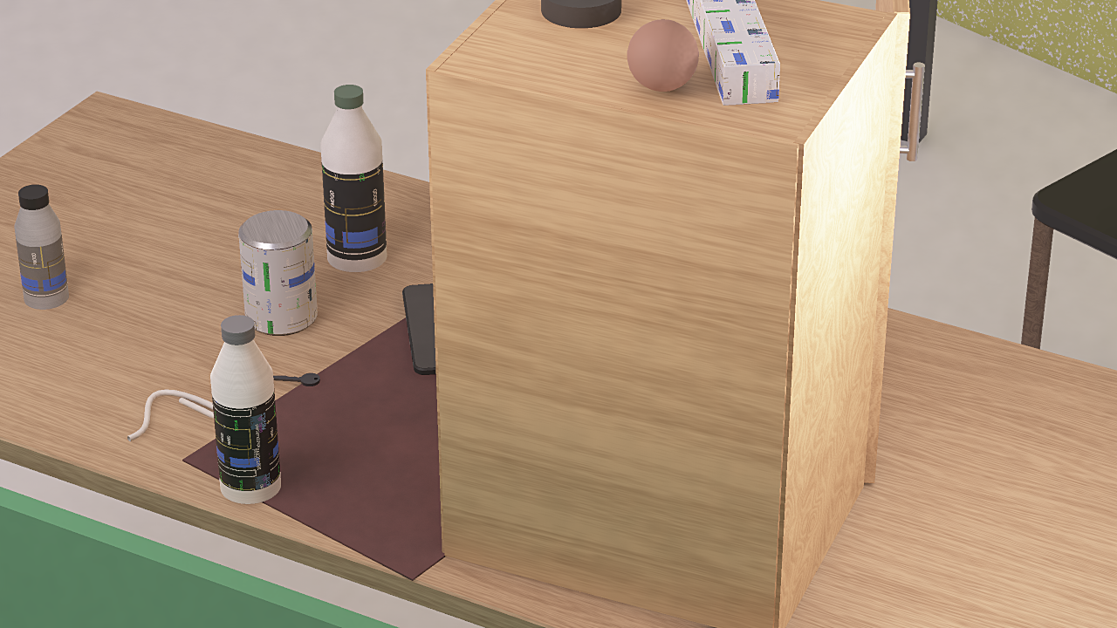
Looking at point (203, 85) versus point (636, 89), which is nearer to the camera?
point (636, 89)

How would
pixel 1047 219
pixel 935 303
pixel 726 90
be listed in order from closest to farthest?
pixel 726 90, pixel 1047 219, pixel 935 303

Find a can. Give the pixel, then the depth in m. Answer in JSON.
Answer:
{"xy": [278, 272], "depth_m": 2.680}

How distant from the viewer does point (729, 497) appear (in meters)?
2.249

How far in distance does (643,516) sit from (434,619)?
56.00 inches

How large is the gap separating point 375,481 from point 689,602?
354 millimetres

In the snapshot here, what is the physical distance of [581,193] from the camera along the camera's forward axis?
7.053 feet

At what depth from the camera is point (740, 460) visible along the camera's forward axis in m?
2.224

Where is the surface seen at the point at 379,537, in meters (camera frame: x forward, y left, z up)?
(2.438, 0.164, -0.204)

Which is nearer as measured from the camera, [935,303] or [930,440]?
[930,440]

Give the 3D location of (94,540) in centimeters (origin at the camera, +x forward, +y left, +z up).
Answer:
(207.5, 36.0, -17.6)

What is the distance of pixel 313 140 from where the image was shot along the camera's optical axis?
15.807 feet

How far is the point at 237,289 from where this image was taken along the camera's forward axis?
280.1 centimetres

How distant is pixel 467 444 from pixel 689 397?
0.757 feet

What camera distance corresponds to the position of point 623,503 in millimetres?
2299

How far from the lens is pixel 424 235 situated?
289.2cm

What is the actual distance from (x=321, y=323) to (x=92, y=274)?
0.268 m

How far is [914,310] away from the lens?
433.6cm
